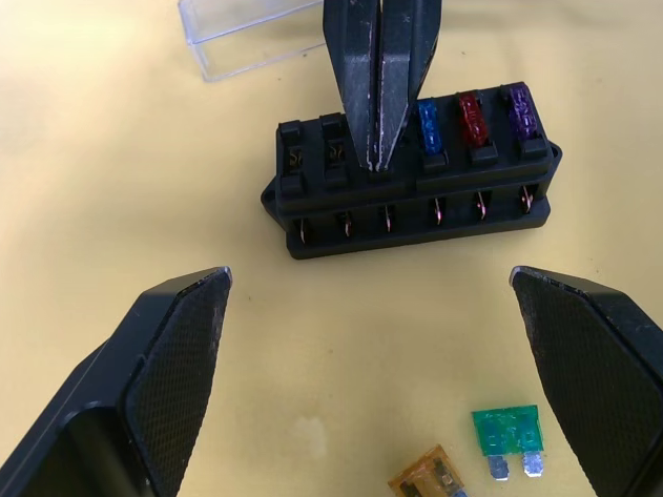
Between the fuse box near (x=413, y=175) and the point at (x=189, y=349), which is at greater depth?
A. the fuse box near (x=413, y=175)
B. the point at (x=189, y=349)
A. the fuse box near (x=413, y=175)
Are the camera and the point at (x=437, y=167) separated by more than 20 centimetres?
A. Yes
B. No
B. No
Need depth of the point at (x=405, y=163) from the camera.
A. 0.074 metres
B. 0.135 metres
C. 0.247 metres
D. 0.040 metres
B. 0.135 metres
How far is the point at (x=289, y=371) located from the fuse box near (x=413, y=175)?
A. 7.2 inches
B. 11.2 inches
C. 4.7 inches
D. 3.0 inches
D. 3.0 inches
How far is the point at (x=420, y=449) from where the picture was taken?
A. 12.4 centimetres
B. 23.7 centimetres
A. 12.4 centimetres
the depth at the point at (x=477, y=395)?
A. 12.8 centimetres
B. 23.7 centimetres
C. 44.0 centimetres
A. 12.8 centimetres
